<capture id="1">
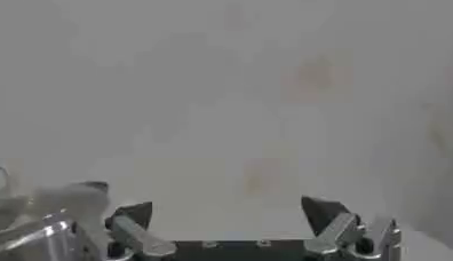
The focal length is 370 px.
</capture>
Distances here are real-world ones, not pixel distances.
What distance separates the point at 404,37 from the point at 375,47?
Estimated: 64 mm.
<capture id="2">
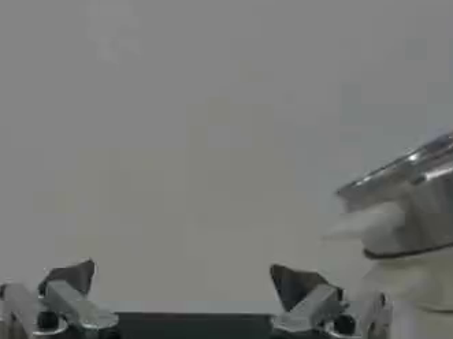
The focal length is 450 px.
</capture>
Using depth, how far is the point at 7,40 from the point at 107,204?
Roughly 300 mm in a straight line.
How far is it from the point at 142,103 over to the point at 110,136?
~72 mm
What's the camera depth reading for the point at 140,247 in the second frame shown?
I'd say 678 mm.
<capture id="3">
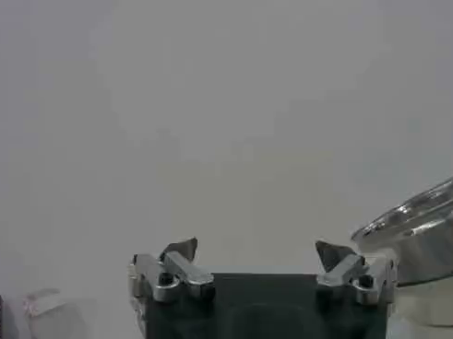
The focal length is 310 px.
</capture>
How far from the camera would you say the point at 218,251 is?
666 mm or so.
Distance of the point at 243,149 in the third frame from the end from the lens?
Its depth is about 733 mm.
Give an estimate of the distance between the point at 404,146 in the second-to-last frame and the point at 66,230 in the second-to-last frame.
About 541 mm.
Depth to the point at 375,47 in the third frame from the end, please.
Estimated at 755 mm.
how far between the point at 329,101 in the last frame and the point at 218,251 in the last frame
438 mm or so.
